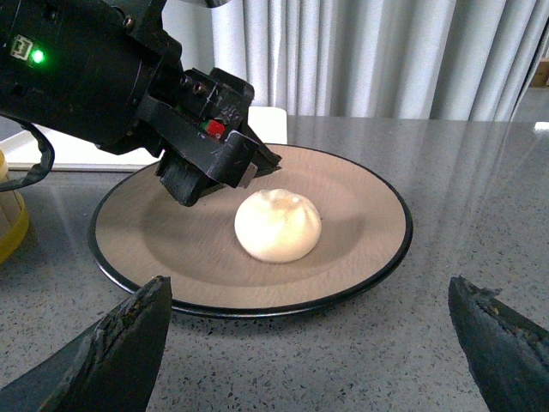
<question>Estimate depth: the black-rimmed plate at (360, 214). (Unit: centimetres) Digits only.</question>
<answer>26.1</answer>
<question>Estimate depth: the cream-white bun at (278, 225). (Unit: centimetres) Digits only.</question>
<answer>21.0</answer>
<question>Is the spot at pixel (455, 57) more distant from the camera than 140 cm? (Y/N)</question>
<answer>N</answer>
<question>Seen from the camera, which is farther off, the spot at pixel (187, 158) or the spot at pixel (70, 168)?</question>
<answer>spot at pixel (70, 168)</answer>
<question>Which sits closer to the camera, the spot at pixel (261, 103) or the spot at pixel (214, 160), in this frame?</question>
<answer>spot at pixel (214, 160)</answer>
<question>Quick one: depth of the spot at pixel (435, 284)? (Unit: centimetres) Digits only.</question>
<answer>24.5</answer>
